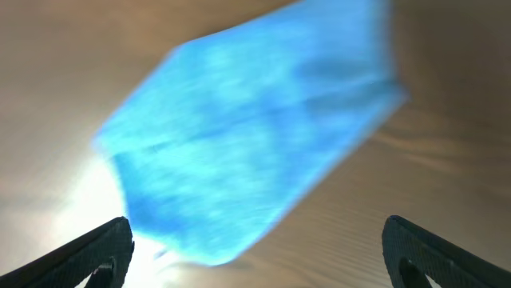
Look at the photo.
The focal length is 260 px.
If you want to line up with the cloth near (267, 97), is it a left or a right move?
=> right
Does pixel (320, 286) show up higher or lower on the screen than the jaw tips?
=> lower
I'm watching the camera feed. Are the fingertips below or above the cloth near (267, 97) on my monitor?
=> below
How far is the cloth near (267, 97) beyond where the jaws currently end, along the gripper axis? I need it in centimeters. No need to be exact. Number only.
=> 19
